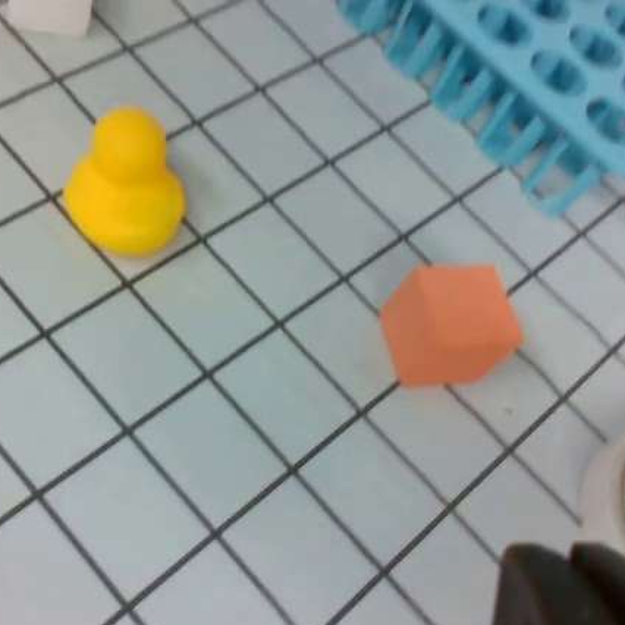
Compute the depth of the yellow duck in camera coordinates. Answer in cm. No need to be exact. 35 centimetres
Quick one: is the yellow duck under 2.8 centimetres wide? True or false? false
How wide is the small orange block, so I know how far to open the claw, in cm? No need to be exact. 5 centimetres
Which object has the greater depth, the small orange block or the blue rack? the blue rack
